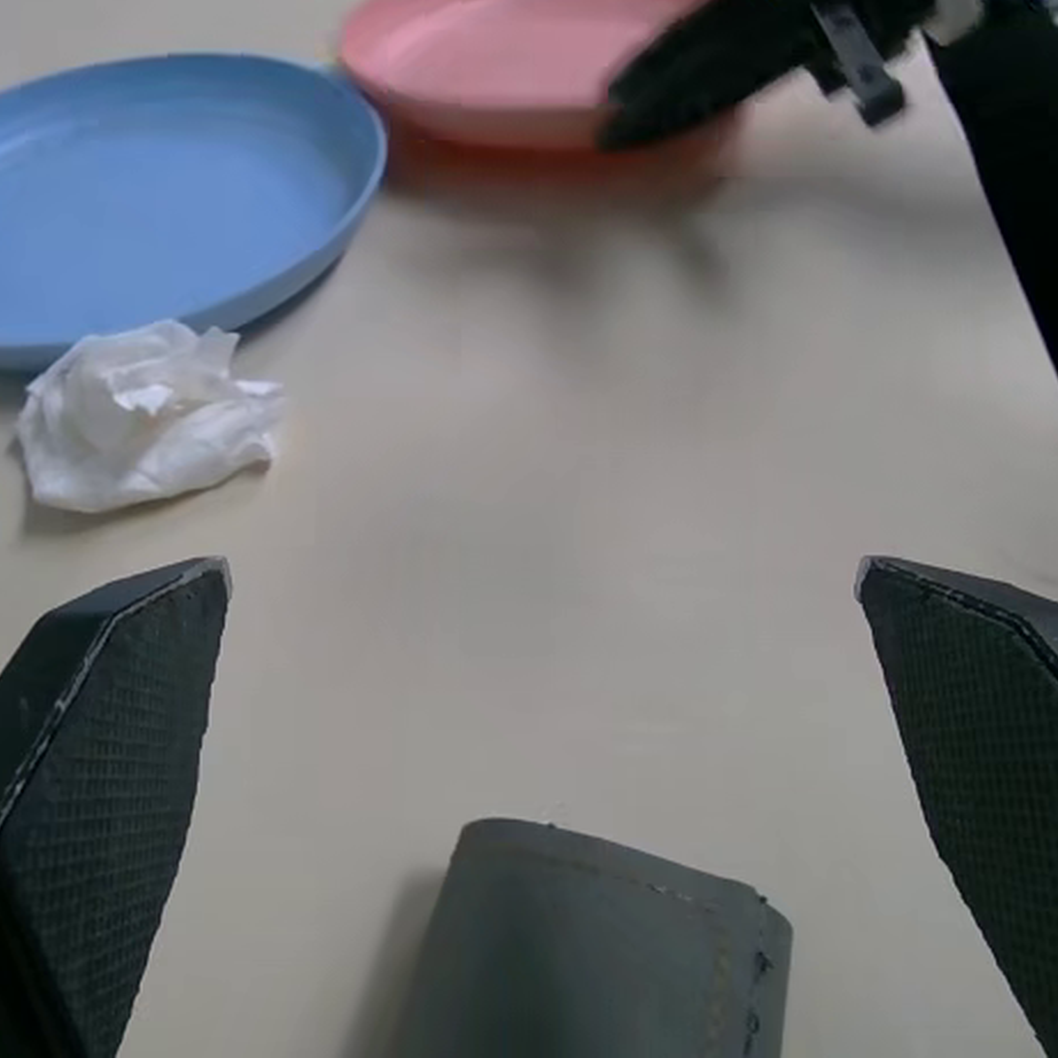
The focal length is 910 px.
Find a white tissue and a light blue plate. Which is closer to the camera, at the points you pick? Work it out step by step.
White tissue: at (136, 416), depth: about 24.0 cm
Light blue plate: at (102, 198), depth: about 35.5 cm
Comparison: 24.0 < 35.5
Closer: white tissue
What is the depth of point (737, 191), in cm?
33.3
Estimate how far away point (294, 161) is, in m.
0.360
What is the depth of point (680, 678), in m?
0.206
